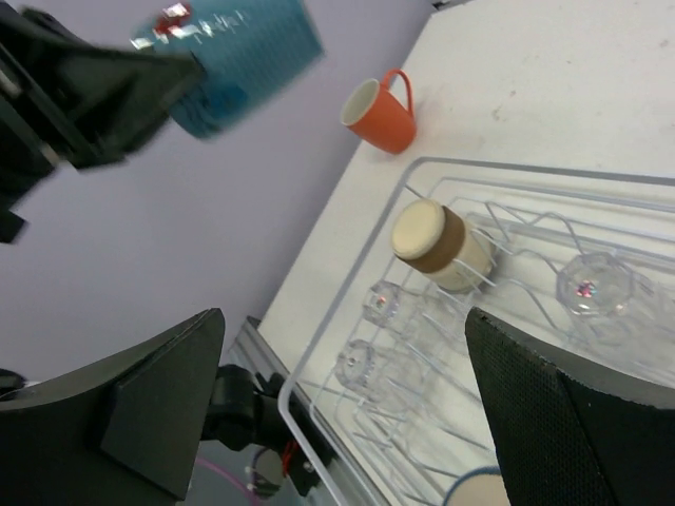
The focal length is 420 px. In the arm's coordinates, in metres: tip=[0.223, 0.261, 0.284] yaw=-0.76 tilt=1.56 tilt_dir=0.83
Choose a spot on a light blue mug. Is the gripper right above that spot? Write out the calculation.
Light blue mug: at (251, 44)
Spot straight below the gripper: (619, 445)
Error right in the image ≈ -0.033 m
Error up in the image ≈ 0.187 m
Image right, in the arm's axes = (cos(yaw), sin(yaw)) = (cos(-0.76), sin(-0.76)) = (0.725, -0.689)
Image up, in the arm's axes = (-sin(yaw), cos(yaw)) = (0.689, 0.725)
Move = error right × image right + error up × image up = -0.033 × (0.725, -0.689) + 0.187 × (0.689, 0.725) = (0.105, 0.158) m
Target = tip + move = (0.223, 0.261) + (0.105, 0.158) = (0.328, 0.419) m
Distance to move = √(0.105² + 0.158²) = 0.190 m
Lined up (within 0.02 m)? 0.190 ≥ 0.02, so no
